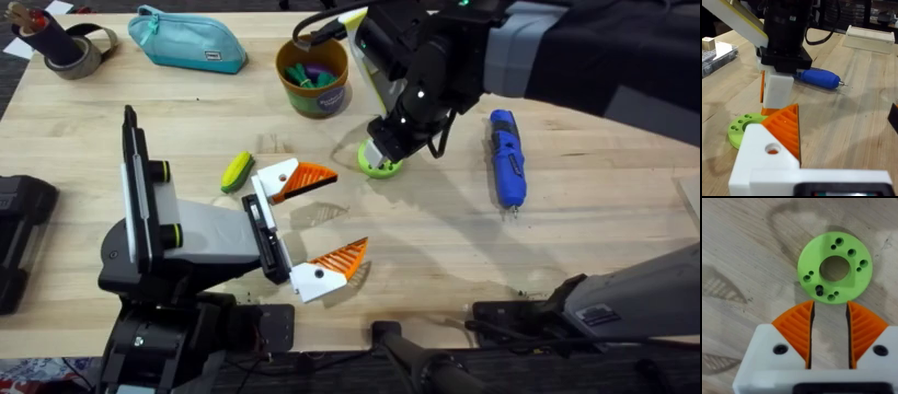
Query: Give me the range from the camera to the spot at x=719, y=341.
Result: 12 inches
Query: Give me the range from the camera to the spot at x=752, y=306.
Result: 11 inches
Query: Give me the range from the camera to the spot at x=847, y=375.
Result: 4 inches
